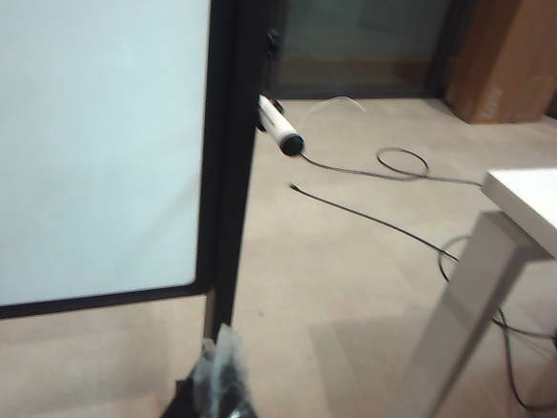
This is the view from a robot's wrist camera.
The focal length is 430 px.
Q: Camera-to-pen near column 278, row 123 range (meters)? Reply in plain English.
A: In camera coordinates, the pen near column 278, row 123 has a depth of 0.282 m.
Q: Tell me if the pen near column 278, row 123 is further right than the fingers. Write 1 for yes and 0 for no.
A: 1
